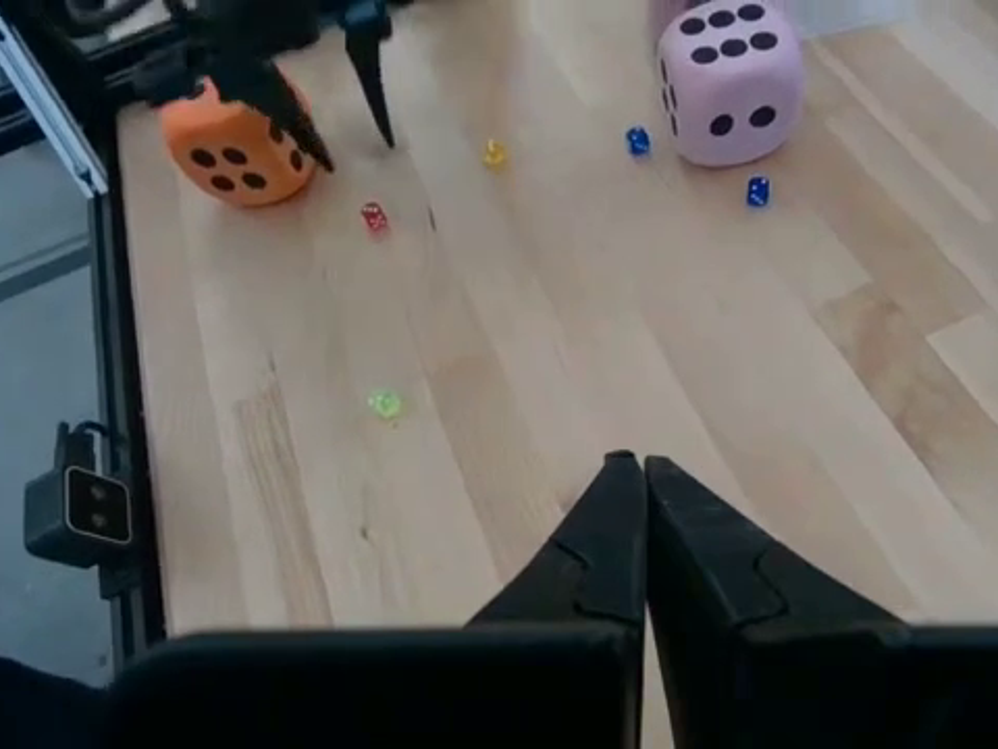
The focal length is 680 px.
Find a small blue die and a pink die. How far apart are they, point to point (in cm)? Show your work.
Small blue die: pixel (759, 186), depth ≈ 45.2 cm
Pink die: pixel (732, 63), depth ≈ 41.5 cm
Offset across the image ≈ 7.1 cm
Depth offset = 45.2 − 41.5 = 3.7 cm
Total distance = √(offset across the image² + depth offset²) = √(7.1² + 3.7²) = 8.0 cm
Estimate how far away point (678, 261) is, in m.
0.45
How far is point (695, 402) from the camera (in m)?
0.40
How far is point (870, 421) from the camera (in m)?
0.38
